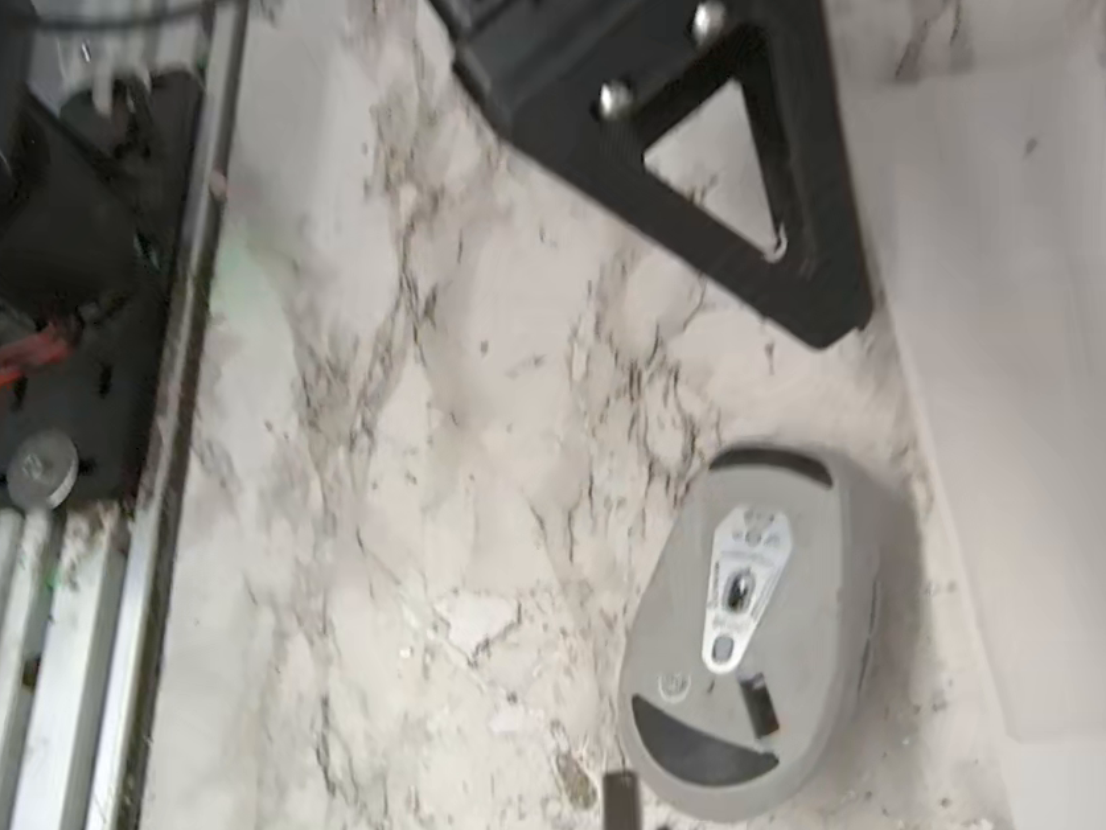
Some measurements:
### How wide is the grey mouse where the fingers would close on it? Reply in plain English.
Close to 6.6 cm.

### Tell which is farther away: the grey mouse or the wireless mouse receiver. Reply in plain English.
The grey mouse is farther.

